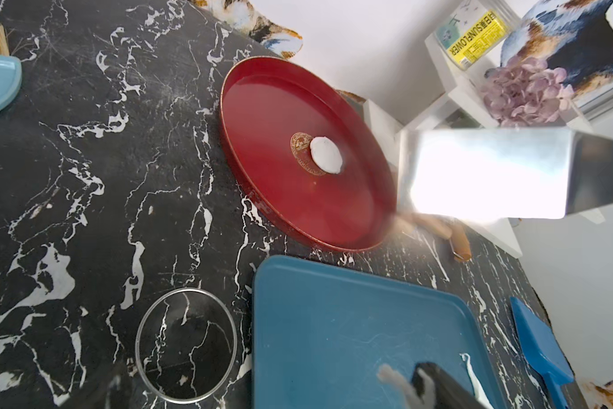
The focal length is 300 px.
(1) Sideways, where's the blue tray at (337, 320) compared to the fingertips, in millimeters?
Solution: right: 69mm
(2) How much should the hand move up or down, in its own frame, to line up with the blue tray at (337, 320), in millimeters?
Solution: down: 156mm
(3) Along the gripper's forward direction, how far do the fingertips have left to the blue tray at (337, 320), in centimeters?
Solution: around 17.3cm
